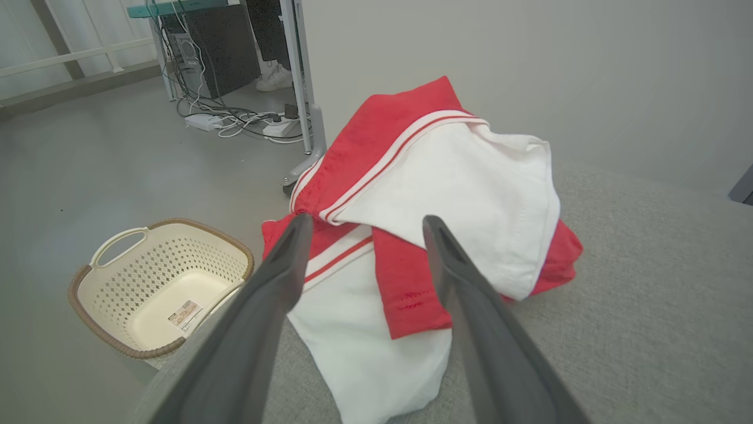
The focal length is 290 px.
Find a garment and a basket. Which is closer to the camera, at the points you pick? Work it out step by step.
Garment: pixel (435, 194), depth ≈ 17.5 cm
Basket: pixel (158, 288), depth ≈ 64.2 cm
Depths: 17.5 < 64.2
Closer: garment
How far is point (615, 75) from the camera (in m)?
0.497
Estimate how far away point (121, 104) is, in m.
1.759
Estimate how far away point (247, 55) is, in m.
1.718
